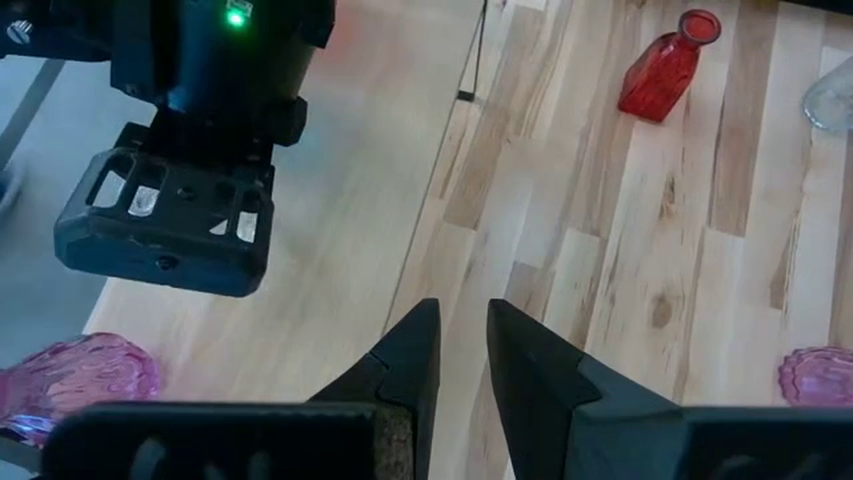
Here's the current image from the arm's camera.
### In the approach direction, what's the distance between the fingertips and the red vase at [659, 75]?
36 cm.

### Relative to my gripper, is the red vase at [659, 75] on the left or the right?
Right.

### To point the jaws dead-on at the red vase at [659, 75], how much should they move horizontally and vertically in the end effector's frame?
Right by 22 cm; up by 7 cm.

